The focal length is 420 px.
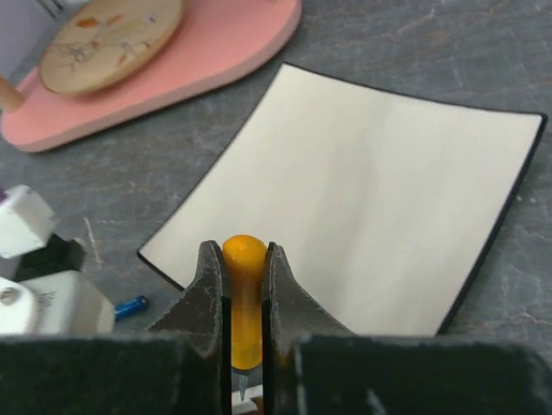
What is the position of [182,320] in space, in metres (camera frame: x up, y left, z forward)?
(-0.024, 0.020, 0.087)

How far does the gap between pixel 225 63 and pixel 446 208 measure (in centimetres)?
24.7

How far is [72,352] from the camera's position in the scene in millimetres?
33

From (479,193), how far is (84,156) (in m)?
0.390

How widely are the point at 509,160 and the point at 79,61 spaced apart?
463mm

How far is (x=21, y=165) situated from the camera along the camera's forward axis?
0.488 metres

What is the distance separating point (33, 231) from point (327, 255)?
0.190 metres

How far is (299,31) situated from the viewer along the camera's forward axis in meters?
0.434

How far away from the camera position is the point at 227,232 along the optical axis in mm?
318

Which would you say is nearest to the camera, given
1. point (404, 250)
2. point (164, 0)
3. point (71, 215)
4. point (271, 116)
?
point (404, 250)

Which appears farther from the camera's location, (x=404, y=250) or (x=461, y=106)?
(x=461, y=106)

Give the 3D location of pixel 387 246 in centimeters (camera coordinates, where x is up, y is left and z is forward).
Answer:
(-2.5, -7.1, 27.2)

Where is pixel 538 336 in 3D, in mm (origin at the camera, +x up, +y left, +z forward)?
(-68, -139, 227)

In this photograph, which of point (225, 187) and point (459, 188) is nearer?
point (459, 188)

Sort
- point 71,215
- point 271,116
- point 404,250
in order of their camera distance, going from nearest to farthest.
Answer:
1. point 404,250
2. point 271,116
3. point 71,215

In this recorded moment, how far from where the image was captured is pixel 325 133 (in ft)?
1.096

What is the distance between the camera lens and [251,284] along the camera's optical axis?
13.6 cm

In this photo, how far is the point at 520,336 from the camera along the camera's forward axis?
0.230 metres

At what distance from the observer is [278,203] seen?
1.040 feet

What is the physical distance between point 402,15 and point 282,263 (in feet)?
1.131

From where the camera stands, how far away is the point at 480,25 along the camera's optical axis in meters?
0.354

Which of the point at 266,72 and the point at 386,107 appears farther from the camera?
the point at 266,72

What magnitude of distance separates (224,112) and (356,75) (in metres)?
0.129
